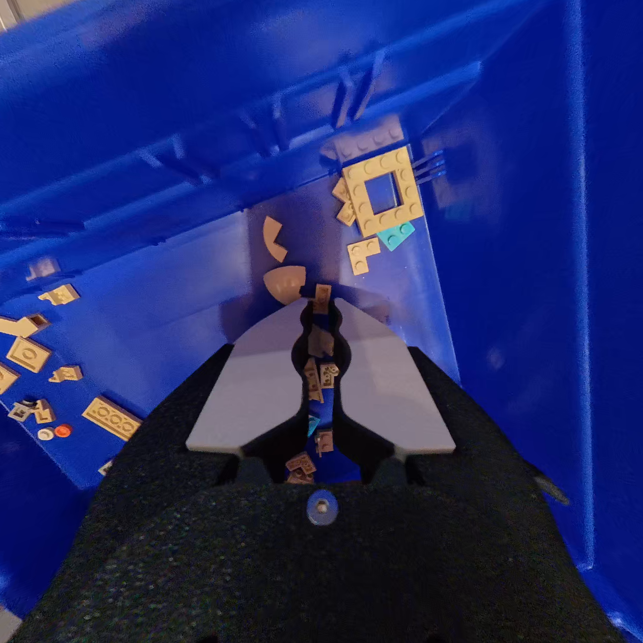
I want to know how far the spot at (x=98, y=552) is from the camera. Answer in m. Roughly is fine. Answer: 0.05 m
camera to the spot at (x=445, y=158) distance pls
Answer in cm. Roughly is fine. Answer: 11 cm
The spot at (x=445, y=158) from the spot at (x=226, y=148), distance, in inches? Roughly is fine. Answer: 3 in
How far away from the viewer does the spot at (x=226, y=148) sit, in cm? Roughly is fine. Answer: 7 cm
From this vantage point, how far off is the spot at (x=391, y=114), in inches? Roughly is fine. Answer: 3 in
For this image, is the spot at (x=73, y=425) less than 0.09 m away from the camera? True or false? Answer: False
